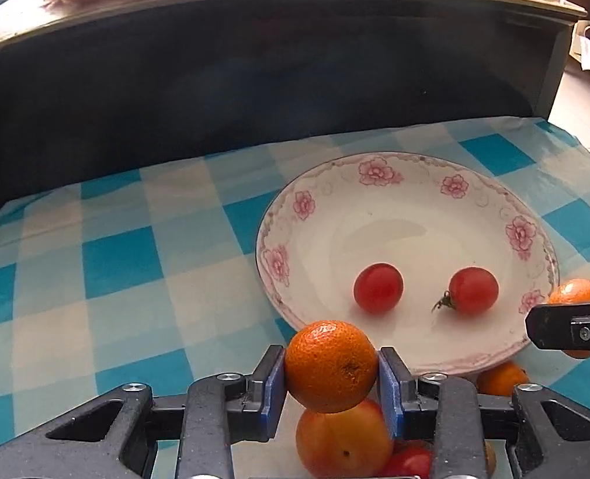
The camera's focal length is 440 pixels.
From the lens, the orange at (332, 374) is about 13.0 centimetres away.
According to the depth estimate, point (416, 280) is 26.3 centimetres from the camera.
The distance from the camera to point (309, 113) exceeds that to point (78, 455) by 30.4 centimetres.
